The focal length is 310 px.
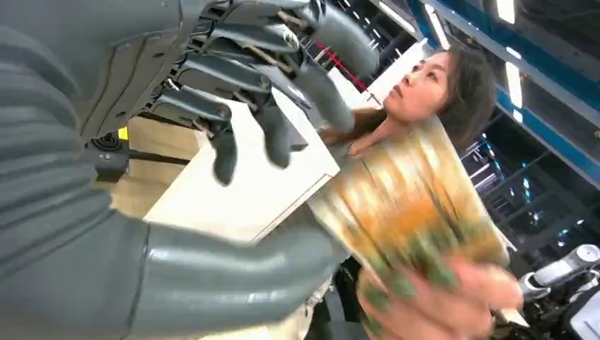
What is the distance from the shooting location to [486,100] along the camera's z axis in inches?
24.05

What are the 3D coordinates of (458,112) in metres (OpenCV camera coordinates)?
(0.310, -0.130, 0.624)

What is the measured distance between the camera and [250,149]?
1.072ft

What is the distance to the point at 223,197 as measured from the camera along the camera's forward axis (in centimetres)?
36.3

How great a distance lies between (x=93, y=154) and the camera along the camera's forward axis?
0.39m

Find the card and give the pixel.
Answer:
[411,212]

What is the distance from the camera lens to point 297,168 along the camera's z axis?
385 mm

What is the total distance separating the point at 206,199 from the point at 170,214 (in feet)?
0.14

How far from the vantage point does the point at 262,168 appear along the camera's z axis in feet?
1.17

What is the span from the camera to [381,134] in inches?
26.92

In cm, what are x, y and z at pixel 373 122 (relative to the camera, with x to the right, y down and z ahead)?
(15.6, -12.5, 71.5)

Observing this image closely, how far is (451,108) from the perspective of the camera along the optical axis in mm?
628
